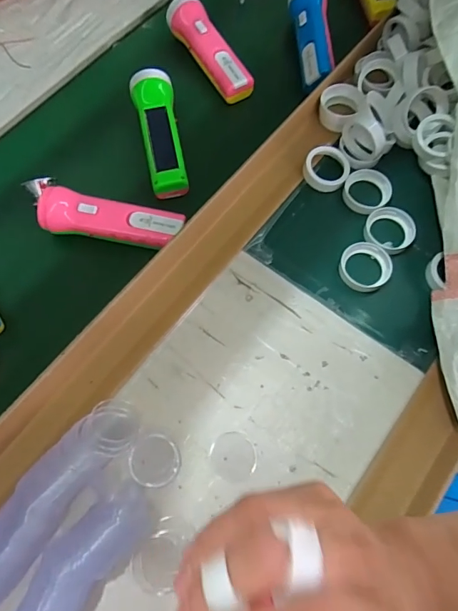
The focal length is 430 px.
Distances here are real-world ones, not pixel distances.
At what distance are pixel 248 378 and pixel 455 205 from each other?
0.890 feet

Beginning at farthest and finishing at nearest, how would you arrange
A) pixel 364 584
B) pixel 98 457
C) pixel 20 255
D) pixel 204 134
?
pixel 204 134 > pixel 20 255 > pixel 98 457 > pixel 364 584

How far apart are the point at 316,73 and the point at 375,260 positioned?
267 mm

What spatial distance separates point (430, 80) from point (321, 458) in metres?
0.461

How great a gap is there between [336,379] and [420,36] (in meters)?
0.456

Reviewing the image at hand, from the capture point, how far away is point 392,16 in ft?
1.867

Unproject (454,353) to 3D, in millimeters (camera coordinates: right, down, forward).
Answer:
(202, 43, 385)

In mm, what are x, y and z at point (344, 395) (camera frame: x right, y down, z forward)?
(115, 89, 426)

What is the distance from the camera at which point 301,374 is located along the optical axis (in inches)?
17.09

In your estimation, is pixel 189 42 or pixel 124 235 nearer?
pixel 124 235

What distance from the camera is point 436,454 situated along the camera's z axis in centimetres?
39.3

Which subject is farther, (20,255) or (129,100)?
(129,100)

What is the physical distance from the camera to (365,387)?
0.428m

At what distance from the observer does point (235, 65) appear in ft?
1.853

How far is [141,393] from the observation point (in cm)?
42.5

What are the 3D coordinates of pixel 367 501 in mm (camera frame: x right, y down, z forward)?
(123, 175, 384)

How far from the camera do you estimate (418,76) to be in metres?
0.514

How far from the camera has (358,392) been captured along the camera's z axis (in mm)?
427

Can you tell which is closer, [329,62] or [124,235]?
[124,235]

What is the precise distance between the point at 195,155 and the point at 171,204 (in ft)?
0.234

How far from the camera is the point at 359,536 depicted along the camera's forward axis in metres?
0.172

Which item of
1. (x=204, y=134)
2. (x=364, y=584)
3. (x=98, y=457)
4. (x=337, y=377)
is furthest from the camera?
(x=204, y=134)

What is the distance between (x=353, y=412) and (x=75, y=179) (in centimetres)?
41.0
